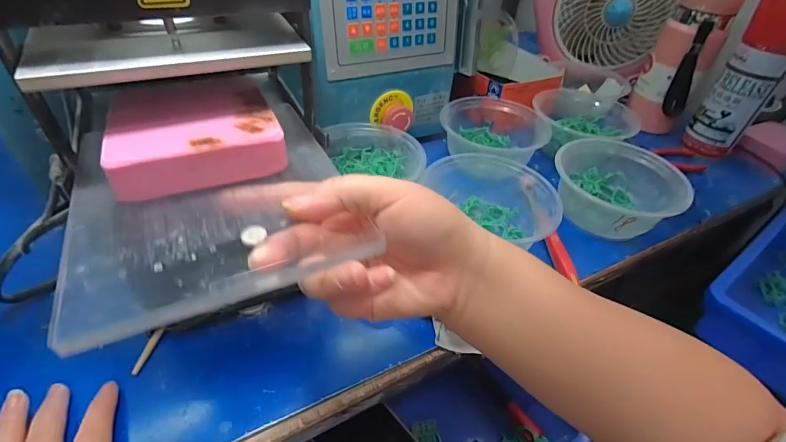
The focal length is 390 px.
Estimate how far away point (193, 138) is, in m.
0.214
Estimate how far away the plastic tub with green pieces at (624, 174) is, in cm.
44.2
